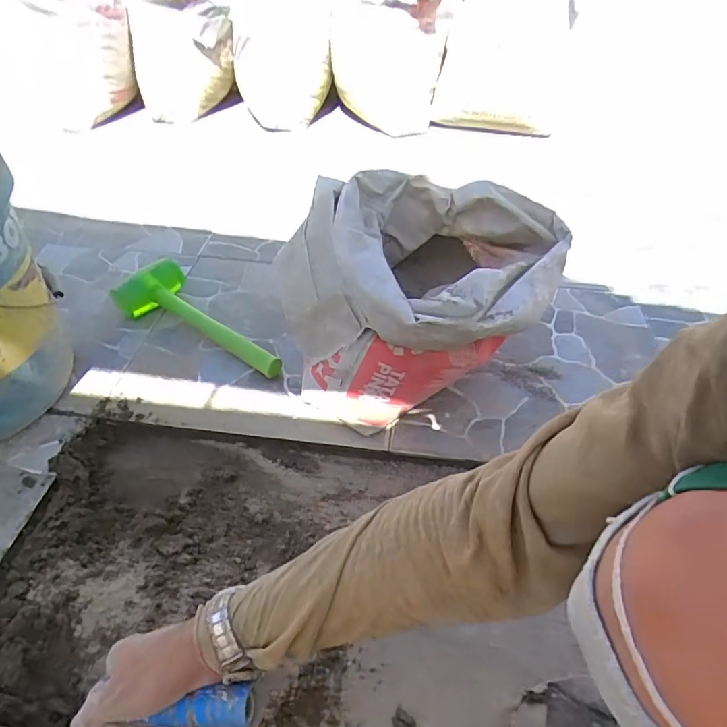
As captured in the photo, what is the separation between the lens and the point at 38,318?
64.7cm

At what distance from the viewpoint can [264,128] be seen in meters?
1.347

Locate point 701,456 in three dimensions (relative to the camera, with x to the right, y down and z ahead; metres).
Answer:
(0.142, 0.039, 0.218)

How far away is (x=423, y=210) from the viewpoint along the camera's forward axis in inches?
28.32

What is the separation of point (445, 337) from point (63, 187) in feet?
4.620

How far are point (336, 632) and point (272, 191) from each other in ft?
4.450

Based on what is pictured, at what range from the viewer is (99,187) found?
1.516 m

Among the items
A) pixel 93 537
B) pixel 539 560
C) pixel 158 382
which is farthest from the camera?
pixel 158 382

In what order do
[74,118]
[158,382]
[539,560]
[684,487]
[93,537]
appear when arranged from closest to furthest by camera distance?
1. [684,487]
2. [539,560]
3. [93,537]
4. [158,382]
5. [74,118]

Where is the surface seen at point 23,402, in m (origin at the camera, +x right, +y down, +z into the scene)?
(-0.435, 0.050, 0.659)

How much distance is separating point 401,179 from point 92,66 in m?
1.084

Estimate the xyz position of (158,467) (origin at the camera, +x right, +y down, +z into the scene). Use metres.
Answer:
(-0.269, 0.137, 0.679)

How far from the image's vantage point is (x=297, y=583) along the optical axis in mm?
388

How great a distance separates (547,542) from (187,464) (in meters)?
0.505

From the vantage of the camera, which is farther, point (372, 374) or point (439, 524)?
point (372, 374)

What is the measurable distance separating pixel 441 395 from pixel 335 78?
3.555ft

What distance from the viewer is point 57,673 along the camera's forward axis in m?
0.489

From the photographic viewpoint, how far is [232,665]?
387mm

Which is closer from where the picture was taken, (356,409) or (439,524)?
(439,524)

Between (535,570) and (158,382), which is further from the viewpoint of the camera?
(158,382)

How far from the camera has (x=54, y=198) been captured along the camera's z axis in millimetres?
1484

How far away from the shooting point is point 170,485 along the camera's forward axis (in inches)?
25.78

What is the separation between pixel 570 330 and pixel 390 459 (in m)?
0.382
